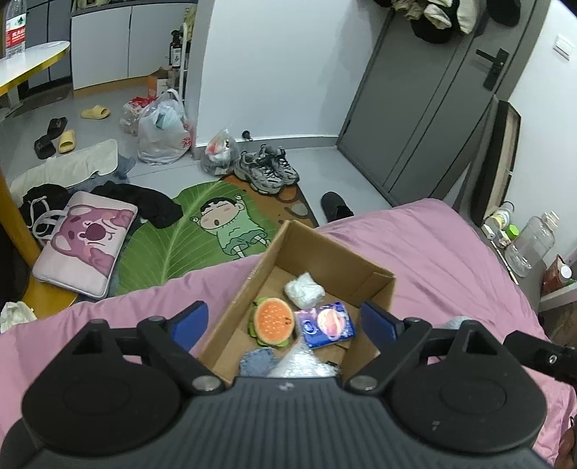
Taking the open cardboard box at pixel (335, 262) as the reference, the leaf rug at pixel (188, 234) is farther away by 23.4 inches.
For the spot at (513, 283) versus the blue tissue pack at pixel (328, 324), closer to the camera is the blue tissue pack at pixel (328, 324).
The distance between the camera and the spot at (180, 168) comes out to 45.2 inches.
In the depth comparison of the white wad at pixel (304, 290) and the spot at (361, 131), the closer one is the white wad at pixel (304, 290).
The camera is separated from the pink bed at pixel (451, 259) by 19.0 inches.
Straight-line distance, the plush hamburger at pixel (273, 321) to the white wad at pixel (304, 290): 2.3 inches.
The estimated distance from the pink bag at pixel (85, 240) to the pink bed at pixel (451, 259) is 39.5 inches.
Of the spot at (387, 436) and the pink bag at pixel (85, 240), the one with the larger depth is the pink bag at pixel (85, 240).
